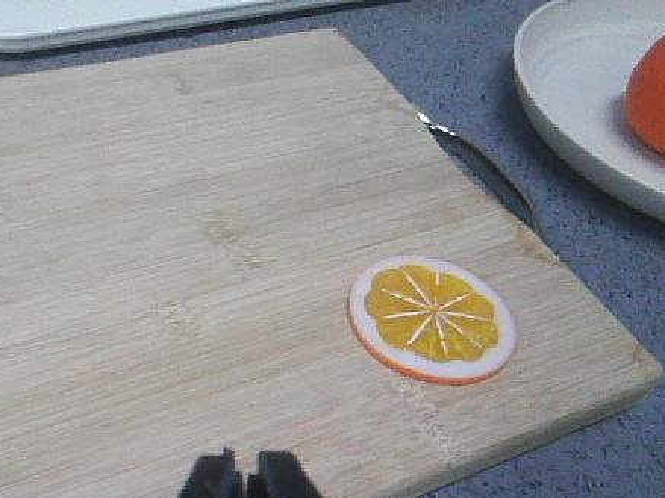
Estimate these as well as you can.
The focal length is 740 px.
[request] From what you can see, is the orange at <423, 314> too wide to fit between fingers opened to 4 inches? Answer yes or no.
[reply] no
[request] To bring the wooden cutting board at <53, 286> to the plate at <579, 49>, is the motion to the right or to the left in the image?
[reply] right
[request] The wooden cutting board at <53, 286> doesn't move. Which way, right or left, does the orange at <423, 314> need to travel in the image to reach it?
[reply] left
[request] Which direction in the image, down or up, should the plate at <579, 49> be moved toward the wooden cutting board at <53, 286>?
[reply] down
